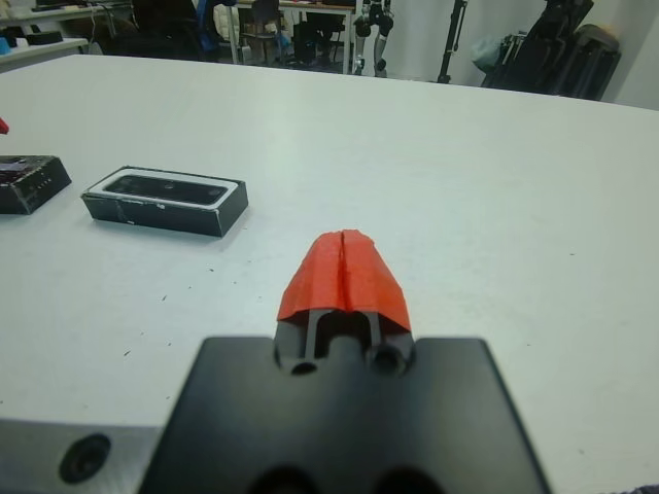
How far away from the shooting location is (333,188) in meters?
0.280

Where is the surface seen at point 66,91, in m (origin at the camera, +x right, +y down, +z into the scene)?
(-0.430, -0.277, 0.471)

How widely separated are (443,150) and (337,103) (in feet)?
0.672

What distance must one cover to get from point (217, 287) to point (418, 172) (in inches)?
8.91

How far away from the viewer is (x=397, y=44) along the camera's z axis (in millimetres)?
3036

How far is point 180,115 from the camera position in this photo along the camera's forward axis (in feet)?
1.315

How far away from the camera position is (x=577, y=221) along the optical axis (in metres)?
0.258

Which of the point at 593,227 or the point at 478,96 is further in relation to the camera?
the point at 478,96

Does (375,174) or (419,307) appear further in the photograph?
(375,174)

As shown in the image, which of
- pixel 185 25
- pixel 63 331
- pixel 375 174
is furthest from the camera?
pixel 185 25

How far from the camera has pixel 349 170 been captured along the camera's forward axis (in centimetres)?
30.7

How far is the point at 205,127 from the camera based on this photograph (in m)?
0.376

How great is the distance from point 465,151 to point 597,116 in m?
0.315

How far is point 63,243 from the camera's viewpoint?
20.7 centimetres

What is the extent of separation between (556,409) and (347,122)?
0.380m

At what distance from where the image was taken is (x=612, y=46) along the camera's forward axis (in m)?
1.750

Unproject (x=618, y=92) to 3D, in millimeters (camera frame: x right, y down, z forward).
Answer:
(1925, -1205, 2057)

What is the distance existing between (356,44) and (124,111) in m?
2.932

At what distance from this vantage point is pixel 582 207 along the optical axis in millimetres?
275

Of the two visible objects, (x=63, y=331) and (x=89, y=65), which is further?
(x=89, y=65)

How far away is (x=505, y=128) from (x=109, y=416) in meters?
0.502

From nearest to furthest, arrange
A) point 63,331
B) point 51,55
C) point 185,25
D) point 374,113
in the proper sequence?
point 63,331 < point 374,113 < point 51,55 < point 185,25

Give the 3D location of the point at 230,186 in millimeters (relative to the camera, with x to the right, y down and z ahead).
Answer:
(-83, -61, 233)
